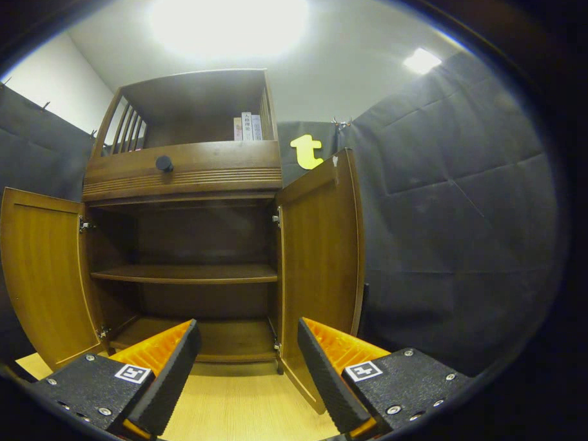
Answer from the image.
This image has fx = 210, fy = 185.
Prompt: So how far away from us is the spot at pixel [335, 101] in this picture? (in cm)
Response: 134.3 cm or so.

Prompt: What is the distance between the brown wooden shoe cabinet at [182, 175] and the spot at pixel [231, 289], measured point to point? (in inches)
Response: Close to 21.4 in.

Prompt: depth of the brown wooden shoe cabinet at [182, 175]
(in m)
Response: It's 0.419 m away.

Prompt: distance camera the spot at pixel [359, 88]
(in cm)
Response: 129.8 cm from the camera.

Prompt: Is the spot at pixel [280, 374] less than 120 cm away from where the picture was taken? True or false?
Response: true

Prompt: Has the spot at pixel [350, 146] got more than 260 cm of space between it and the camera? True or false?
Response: false

